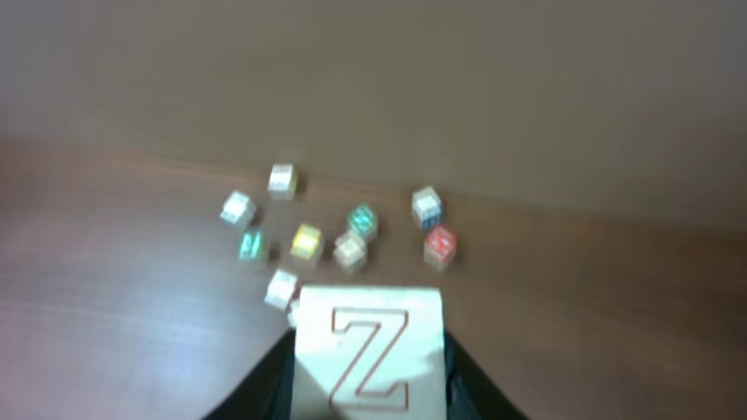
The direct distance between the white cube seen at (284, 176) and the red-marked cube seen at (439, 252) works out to 25.1 centimetres.
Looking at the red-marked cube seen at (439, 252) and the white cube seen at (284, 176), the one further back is the white cube.
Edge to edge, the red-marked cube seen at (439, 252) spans 4.0 centimetres.
